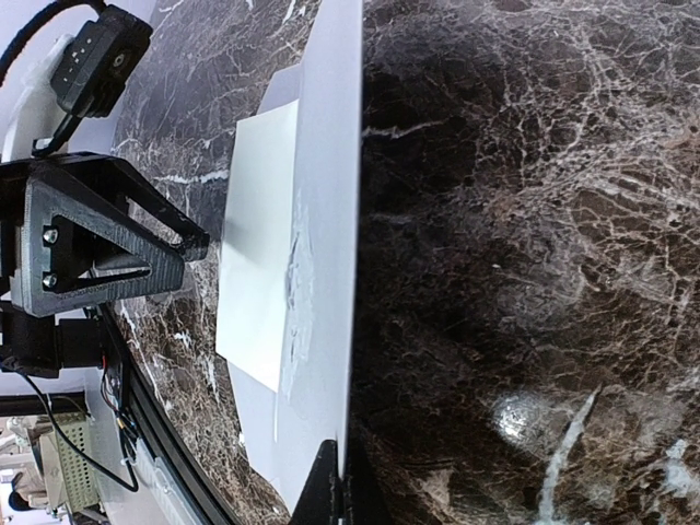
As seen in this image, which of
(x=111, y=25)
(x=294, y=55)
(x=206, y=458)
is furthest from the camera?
(x=206, y=458)

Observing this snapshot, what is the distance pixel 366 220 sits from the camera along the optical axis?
0.138m

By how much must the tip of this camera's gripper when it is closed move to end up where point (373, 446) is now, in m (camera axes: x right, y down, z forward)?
(0.012, 0.018, 0.038)

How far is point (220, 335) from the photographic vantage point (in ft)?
0.680

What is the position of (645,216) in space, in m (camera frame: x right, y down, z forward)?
(0.079, -0.012, 0.074)

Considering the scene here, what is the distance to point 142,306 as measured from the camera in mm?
312

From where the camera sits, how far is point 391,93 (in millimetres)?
133

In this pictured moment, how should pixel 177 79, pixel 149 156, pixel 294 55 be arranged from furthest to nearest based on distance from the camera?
1. pixel 149 156
2. pixel 177 79
3. pixel 294 55

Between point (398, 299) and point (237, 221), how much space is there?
0.354 feet

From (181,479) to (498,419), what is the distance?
0.896ft

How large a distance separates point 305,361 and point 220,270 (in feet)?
0.323

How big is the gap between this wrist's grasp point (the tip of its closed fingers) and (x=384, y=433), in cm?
3.9

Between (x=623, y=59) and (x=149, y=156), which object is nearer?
(x=623, y=59)

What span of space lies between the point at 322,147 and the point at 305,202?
24 millimetres

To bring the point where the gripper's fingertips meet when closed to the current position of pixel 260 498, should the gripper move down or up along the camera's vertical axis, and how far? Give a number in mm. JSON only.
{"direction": "down", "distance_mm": 81}

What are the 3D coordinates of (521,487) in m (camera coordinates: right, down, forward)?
(0.056, 0.069, 0.091)

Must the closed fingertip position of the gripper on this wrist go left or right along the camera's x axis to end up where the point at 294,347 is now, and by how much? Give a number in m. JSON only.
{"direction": "left", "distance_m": 0.019}

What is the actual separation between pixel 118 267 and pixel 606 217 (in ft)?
0.644

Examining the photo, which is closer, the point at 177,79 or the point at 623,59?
the point at 623,59

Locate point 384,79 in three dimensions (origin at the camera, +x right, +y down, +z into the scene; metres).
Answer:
(0.018, -0.072, 0.135)

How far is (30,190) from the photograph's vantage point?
11.3cm

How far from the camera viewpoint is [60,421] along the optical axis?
538 millimetres

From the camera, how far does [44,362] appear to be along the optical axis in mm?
315

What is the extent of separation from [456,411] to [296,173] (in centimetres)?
11.1

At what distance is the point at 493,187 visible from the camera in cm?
10.5

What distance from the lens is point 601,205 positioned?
8.3 cm

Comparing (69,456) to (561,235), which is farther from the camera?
(69,456)
